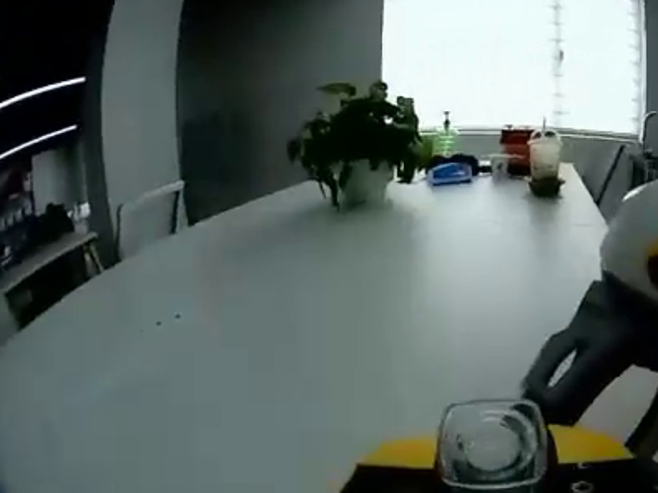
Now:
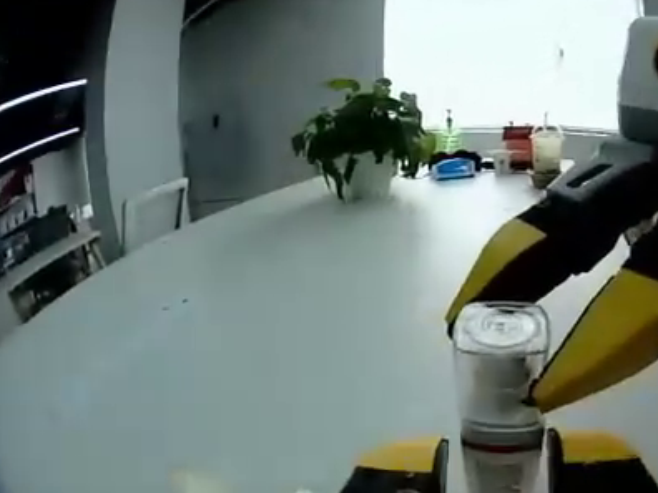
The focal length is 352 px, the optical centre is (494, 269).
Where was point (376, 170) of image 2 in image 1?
[371, 176]
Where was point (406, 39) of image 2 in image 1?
[404, 40]
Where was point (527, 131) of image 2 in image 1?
[526, 136]
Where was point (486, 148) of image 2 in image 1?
[483, 152]
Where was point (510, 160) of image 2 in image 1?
[508, 164]
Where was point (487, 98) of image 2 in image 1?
[486, 100]
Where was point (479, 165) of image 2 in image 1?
[476, 169]
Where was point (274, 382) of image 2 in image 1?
[269, 403]
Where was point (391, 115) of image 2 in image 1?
[386, 120]
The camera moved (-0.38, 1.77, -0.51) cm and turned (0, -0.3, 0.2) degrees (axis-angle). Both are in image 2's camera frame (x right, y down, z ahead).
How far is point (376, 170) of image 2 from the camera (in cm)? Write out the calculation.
Same point in image 1: (371, 176)
Lens distortion: too large to triangulate
Depth ~ 84.6 cm
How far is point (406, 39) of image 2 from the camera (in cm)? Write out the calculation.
Same point in image 1: (404, 40)
Lens distortion: too large to triangulate
Depth ~ 204.4 cm
